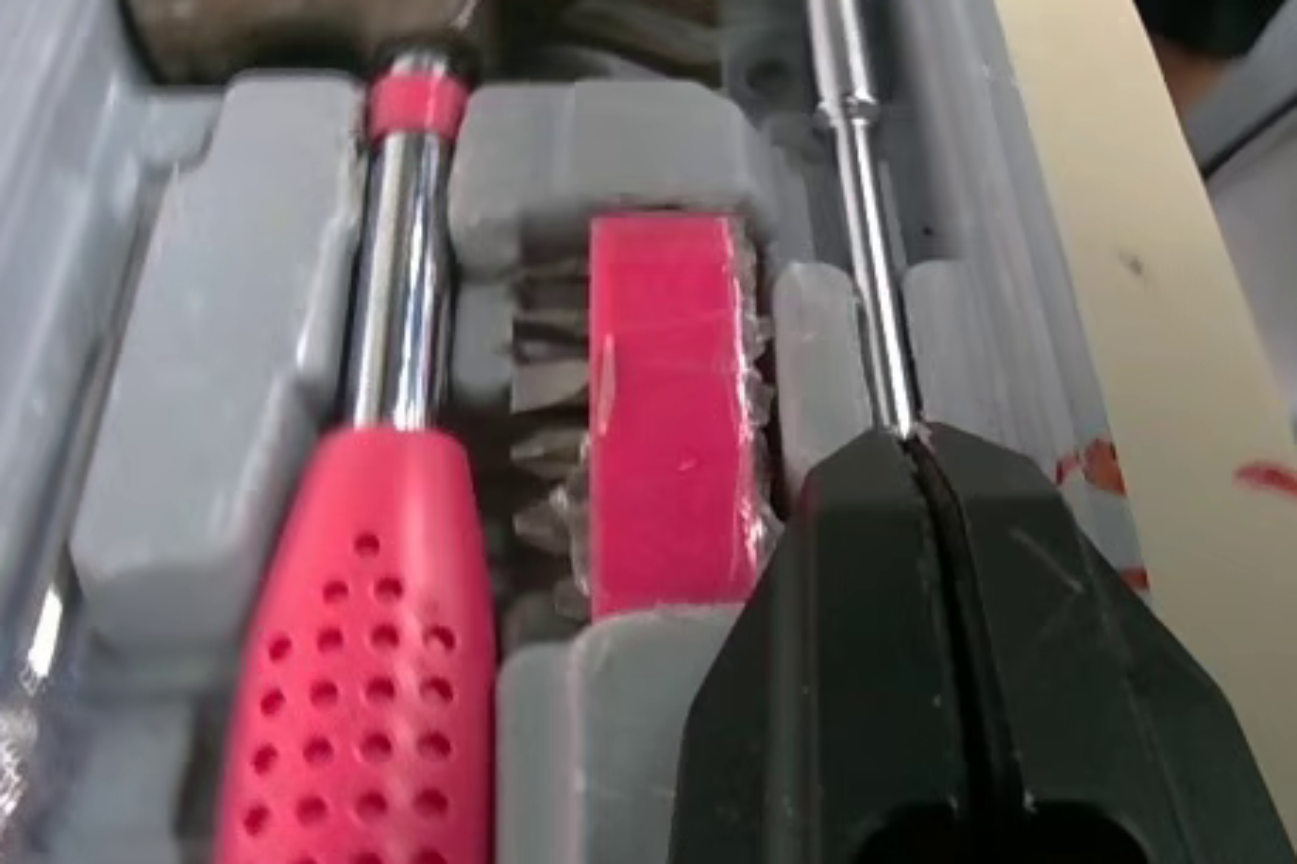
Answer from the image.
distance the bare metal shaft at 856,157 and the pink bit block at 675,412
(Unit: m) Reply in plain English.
The real-world distance between the bare metal shaft at 856,157 and the pink bit block at 675,412 is approximately 0.04 meters.
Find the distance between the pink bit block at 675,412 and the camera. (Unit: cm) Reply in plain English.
From the lens, the pink bit block at 675,412 is about 11 centimeters away.
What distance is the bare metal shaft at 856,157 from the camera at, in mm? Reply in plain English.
The camera is separated from the bare metal shaft at 856,157 by 128 millimeters.
